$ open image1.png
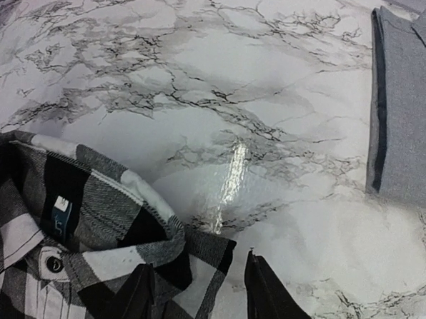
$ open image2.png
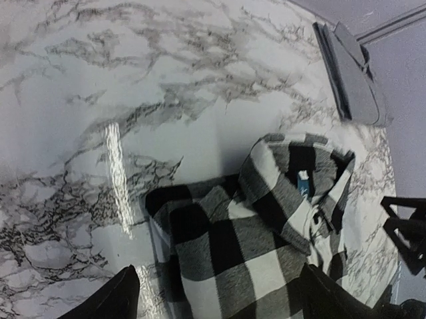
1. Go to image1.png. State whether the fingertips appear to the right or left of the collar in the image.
right
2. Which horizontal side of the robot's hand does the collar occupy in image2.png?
right
